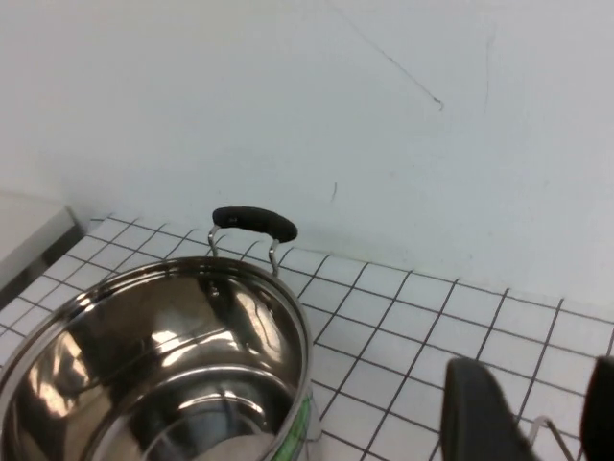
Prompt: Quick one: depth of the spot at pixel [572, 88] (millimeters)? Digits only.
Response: 375

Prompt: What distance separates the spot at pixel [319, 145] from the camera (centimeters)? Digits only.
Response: 50.9

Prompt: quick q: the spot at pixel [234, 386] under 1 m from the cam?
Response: yep

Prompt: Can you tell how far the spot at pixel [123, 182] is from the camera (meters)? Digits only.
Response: 0.683

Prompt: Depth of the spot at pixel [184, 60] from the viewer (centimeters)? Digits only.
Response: 50.9

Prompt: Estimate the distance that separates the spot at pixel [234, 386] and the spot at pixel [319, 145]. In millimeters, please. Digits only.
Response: 219

